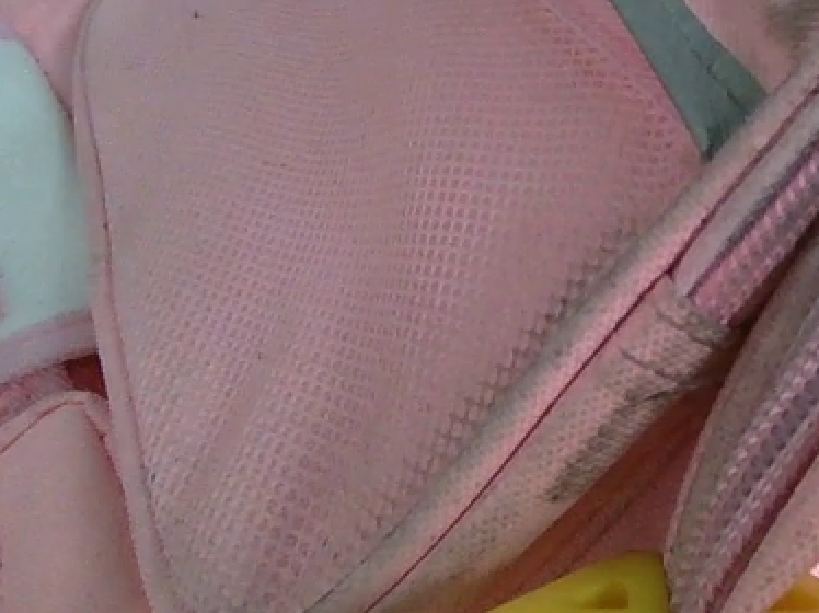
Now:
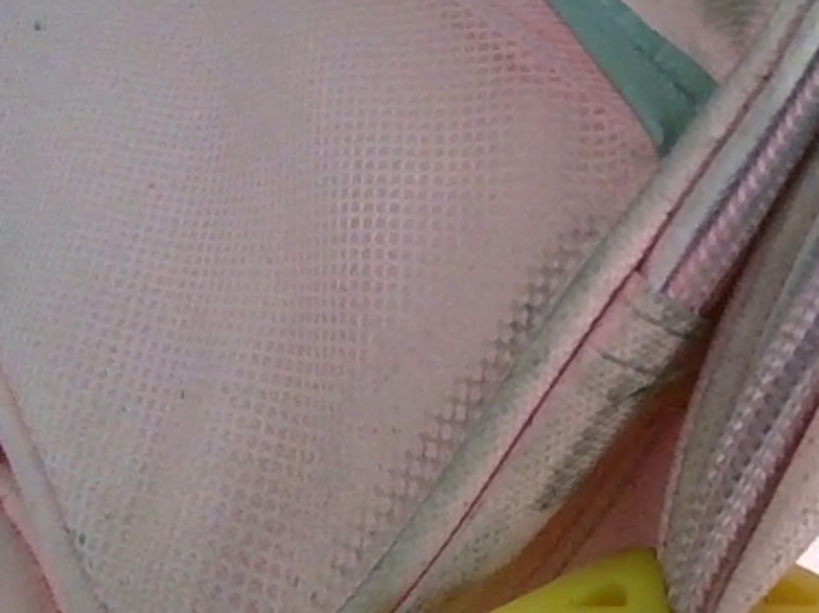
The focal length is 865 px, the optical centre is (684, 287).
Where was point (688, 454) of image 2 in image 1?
moved
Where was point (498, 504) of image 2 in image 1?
moved
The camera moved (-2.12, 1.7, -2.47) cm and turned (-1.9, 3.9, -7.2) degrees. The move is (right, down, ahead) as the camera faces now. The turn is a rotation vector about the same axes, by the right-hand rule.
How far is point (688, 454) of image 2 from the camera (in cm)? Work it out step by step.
In image 1: it moved, so can't triangulate
Depth: about 7.7 cm
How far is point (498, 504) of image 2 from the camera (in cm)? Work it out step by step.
In image 1: it moved, so can't triangulate
Depth: about 8.3 cm
